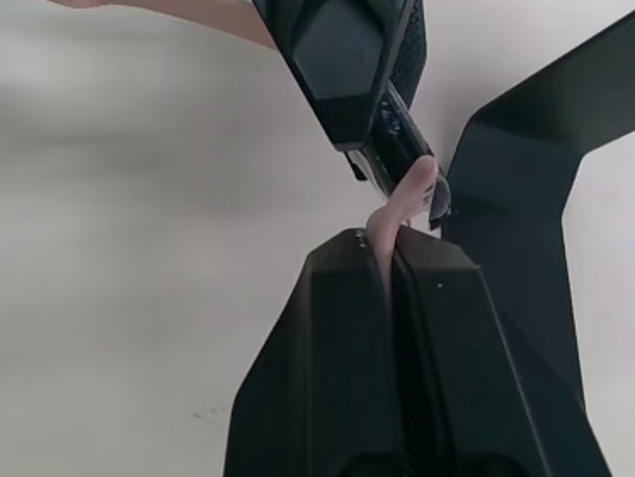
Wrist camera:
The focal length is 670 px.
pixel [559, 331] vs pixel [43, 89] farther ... pixel [559, 331]
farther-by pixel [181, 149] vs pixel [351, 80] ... 88 millimeters
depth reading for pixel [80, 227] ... 170 millimeters
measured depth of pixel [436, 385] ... 64 millimeters
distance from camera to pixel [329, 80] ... 101 millimeters
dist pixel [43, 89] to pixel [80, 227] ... 40 millimeters
